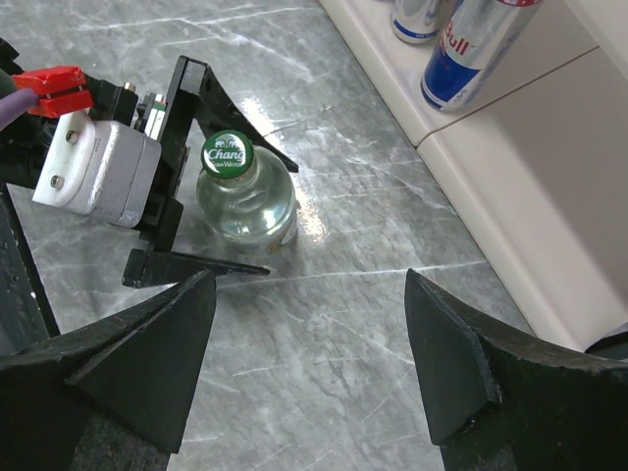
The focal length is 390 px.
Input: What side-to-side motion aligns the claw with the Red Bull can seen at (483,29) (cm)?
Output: Just about 11.7 cm right.
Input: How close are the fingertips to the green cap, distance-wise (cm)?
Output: approx 8.7 cm
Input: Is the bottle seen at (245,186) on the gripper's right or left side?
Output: Left, as far as I can tell.
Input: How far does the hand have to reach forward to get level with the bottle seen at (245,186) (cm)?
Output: Roughly 7.4 cm ahead of the tips.
